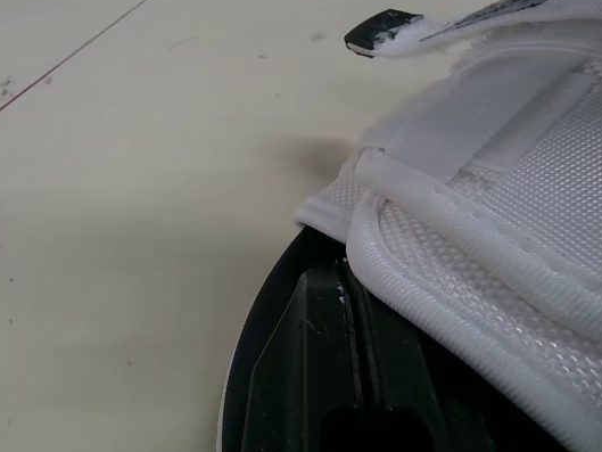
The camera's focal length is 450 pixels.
(1) am i right that pixel 400,191 is further from camera than pixel 142,356
Solution: No.
(2) Please report the distance between the lens and pixel 562,311. I need it in millimetres.
Solution: 61 mm.
(3) Check the photo: how much farther is pixel 247,162 than pixel 386,206 (millimetres)?
Solution: 91 mm.
(4) Depth ordering question: pixel 188,236 in front of pixel 415,218 relative to the camera?
Solution: No.
(5) What is the direct line distance between pixel 188,236 and pixel 386,206 (millimetres)?
Solution: 80 mm.
